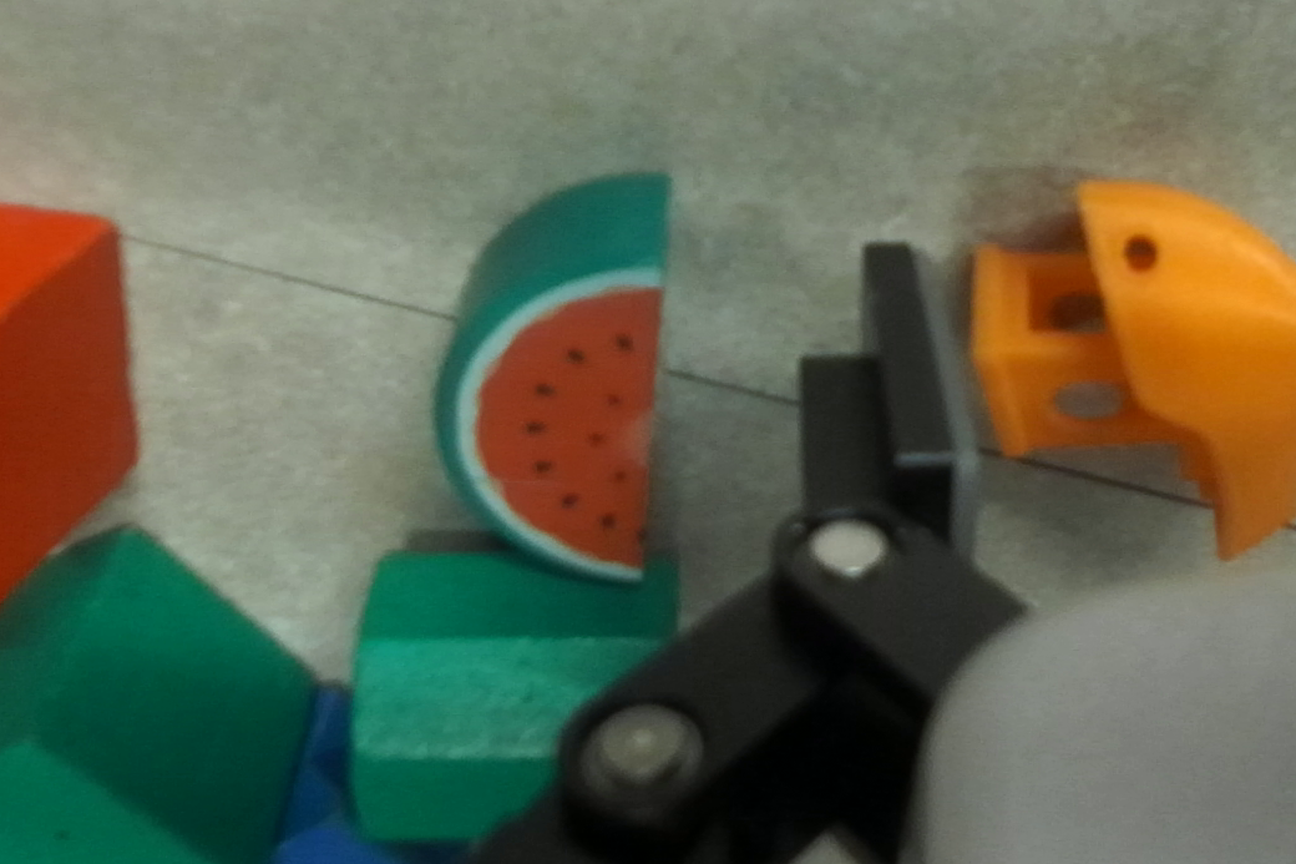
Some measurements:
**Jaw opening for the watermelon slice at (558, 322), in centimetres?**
2.4 centimetres

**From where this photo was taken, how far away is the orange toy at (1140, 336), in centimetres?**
15.0 centimetres

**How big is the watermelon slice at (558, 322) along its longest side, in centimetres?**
4.7 centimetres

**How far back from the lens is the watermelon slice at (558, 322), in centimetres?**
15.2 centimetres

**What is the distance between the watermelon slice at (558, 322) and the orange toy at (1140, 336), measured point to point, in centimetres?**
6.5 centimetres

